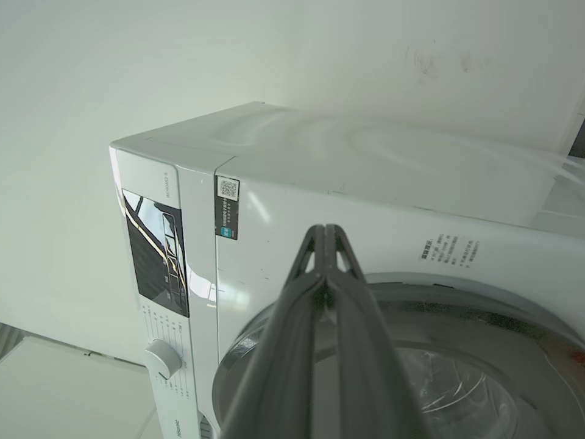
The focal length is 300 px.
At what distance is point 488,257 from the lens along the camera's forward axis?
0.263 meters

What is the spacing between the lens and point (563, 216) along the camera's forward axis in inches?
11.10

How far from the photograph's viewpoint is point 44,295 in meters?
1.429

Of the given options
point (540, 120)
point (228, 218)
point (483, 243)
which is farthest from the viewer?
point (540, 120)

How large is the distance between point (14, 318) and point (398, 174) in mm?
2014

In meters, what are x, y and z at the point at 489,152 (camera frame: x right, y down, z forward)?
(0.378, -0.129, 0.543)

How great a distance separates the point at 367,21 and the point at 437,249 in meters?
0.673

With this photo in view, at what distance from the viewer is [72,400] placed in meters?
1.261

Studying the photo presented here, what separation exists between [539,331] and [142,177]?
0.407m

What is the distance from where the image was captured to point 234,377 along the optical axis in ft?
1.170

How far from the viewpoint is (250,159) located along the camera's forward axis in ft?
1.093

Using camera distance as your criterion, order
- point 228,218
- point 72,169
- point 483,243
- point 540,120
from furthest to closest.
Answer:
point 72,169 → point 540,120 → point 228,218 → point 483,243

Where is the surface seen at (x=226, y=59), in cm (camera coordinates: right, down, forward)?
(-18.2, -43.9, 83.4)

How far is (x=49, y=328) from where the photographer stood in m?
1.530

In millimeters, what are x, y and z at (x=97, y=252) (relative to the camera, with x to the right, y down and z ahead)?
(-758, 129, 1234)

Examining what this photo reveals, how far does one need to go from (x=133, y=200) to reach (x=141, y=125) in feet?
2.405

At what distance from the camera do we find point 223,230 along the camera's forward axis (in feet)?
1.048

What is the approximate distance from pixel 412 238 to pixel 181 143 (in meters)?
0.273

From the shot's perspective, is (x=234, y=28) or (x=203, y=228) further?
(x=234, y=28)

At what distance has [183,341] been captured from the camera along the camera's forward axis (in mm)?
423

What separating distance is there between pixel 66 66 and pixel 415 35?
102.2 cm

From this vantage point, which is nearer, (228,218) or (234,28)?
(228,218)
